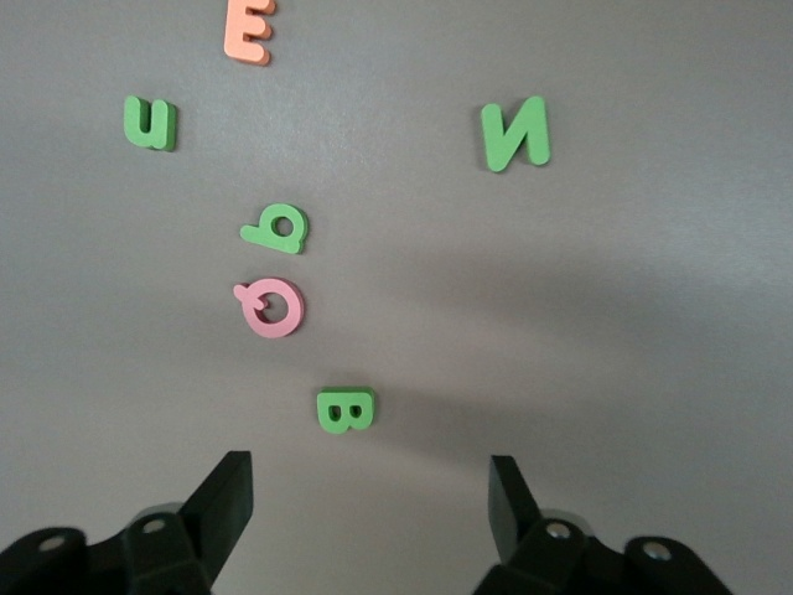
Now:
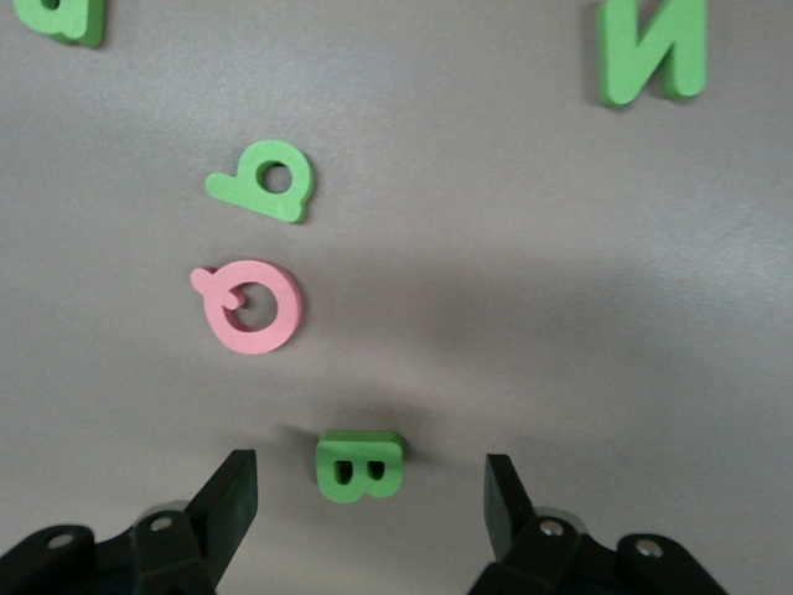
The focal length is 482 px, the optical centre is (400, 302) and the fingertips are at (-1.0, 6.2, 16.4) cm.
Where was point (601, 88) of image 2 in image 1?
[484, 161]
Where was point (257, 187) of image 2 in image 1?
[272, 233]
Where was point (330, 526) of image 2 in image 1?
[328, 450]
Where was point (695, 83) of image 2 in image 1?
[543, 156]
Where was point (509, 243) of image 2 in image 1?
[435, 261]
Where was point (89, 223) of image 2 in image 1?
[168, 258]
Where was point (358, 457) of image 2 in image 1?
[344, 403]
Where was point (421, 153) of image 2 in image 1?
[374, 205]
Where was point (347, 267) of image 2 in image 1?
[332, 280]
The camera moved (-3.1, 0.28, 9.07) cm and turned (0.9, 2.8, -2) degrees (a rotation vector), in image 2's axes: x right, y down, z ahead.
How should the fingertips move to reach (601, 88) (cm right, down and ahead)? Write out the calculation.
Same point in image 1: (484, 161)
Lens distortion: small
With the camera's turn undone = (484, 161) rotated by (-0.9, -2.8, 2) degrees = (464, 173)
Shift in x = 464 - 601 = -137 px
Pixels from centre = 464 - 400 = 64 px
Depth = (focal length * move right - pixels from centre * move ahead) / shift = (482 * (-3.1) - 64 * 9.07) / (-137) = (-1494.2 - 580.48) / (-137) = -2074.68 / (-137) = 15.1 cm
Right of the camera = (x - centre x) * depth / focal length = (601 - 400) * 15.1 / 482 = 6.3 cm
Down from the camera = (y - centre y) * depth / focal length = (88 - 302) * 15.1 / 482 = -6.7 cm
Offset = (right, down, depth) - fingertips = (6.3, -6.7, 15.1) - (-1.0, 6.2, 16.4) = (7.3, -12.9, -1.3) cm
If I closed now, would that point be between the fingertips? no
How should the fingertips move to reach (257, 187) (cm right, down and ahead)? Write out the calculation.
Same point in image 1: (272, 233)
Lens distortion: small
With the camera's turn undone = (272, 233) rotated by (-0.9, -2.8, 2) degrees = (249, 235)
Shift in y = 235 - 187 = 48 px
Pixels from centre = 235 - 302 = -67 px
Depth = (focal length * move down - pixels from centre * move ahead) / shift = (482 * 0.28 - (-67) * 9.07) / 48 = (134.96 - (-607.69)) / 48 = 742.65 / 48 = 15.5 cm
Right of the camera = (x - centre x) * depth / focal length = (257 - 400) * 15.5 / 482 = -4.6 cm
Down from the camera = (y - centre y) * depth / focal length = (187 - 302) * 15.5 / 482 = -3.7 cm
Offset = (right, down, depth) - fingertips = (-4.6, -3.7, 15.5) - (-1.0, 6.2, 16.4) = (-3.6, -9.9, -0.9) cm
If I closed now, would that point be between the fingertips? no
